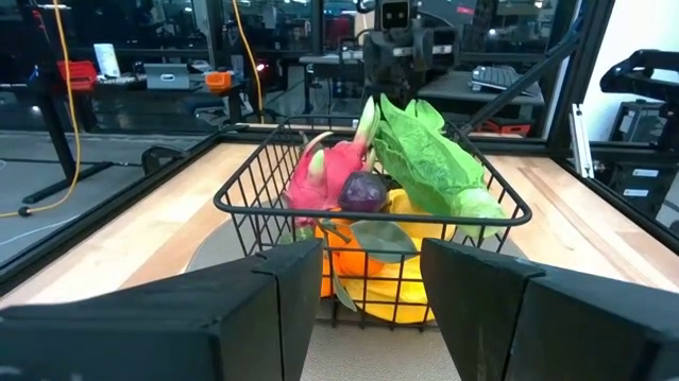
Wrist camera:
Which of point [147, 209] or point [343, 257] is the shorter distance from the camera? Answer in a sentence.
Checking point [147, 209] against point [343, 257], the one with less depth is point [343, 257].
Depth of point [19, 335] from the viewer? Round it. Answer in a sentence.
Looking through the camera, point [19, 335] is about 4 cm away.
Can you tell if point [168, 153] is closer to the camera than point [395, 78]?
nope
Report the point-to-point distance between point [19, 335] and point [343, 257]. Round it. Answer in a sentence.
Taking depth into account, point [19, 335] and point [343, 257] are 24 cm apart.
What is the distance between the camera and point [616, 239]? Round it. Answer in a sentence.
The range from the camera to point [616, 239] is 45 cm.
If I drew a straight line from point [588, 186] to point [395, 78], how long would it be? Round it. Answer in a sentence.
As the crow flies, point [588, 186] to point [395, 78] is 40 cm.
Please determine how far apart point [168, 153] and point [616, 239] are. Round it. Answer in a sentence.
Point [168, 153] and point [616, 239] sit about 77 cm from each other.
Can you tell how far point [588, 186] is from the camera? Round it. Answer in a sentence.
Point [588, 186] sits 61 cm from the camera.
